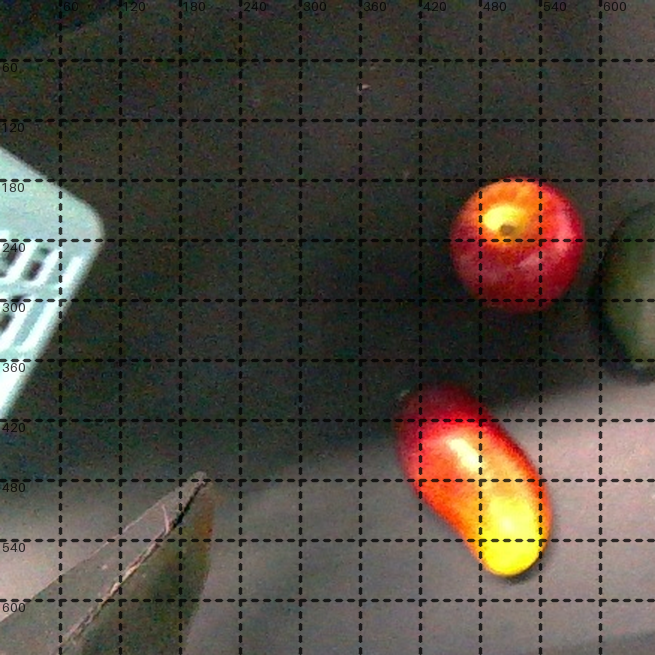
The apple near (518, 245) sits 34.5 centimeters from the camera.
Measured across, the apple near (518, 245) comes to 7.9 centimeters.
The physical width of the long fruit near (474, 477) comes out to 6.1 centimeters.
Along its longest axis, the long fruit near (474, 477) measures 11.8 centimeters.
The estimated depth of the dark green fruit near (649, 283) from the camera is 33.7 centimeters.
